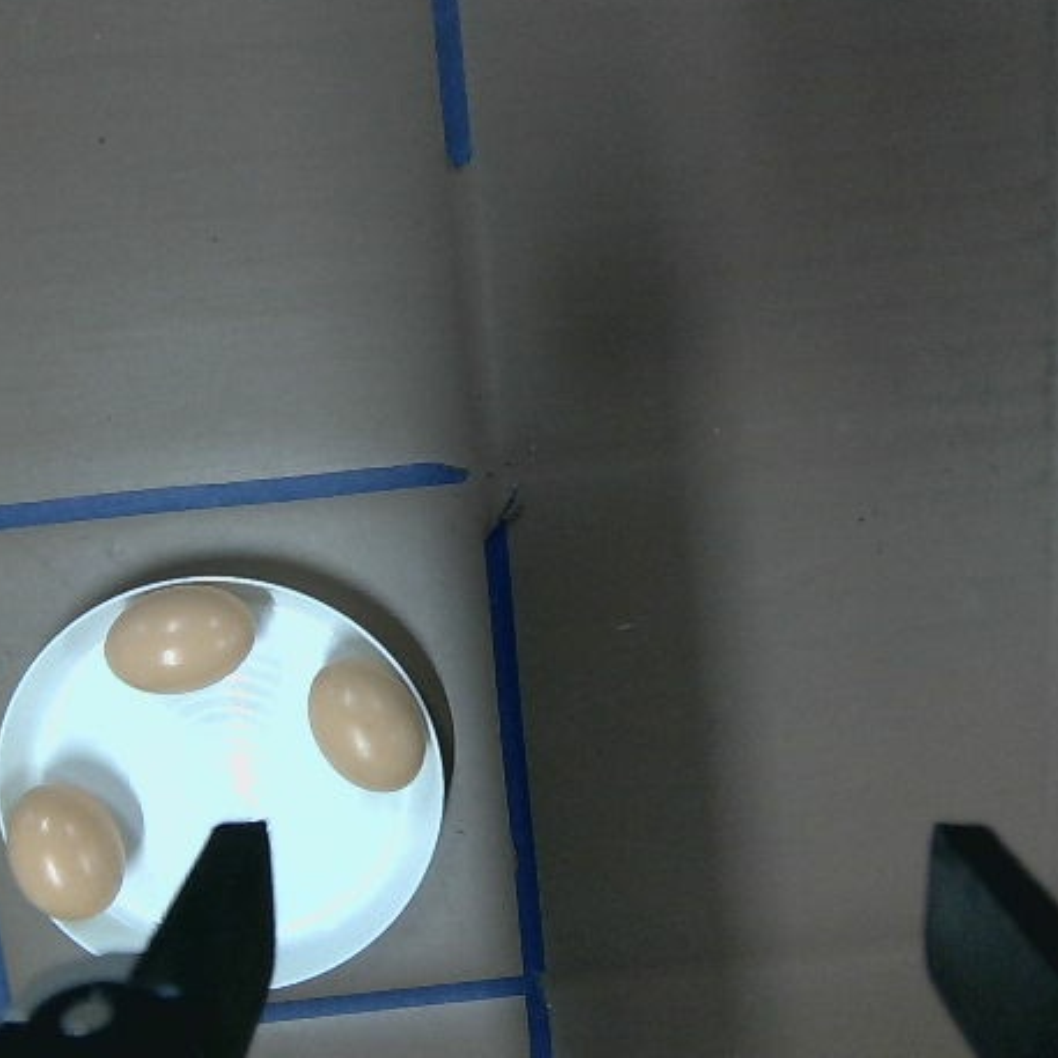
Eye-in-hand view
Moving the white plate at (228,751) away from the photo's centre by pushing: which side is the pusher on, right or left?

right

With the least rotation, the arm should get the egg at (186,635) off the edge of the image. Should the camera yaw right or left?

right

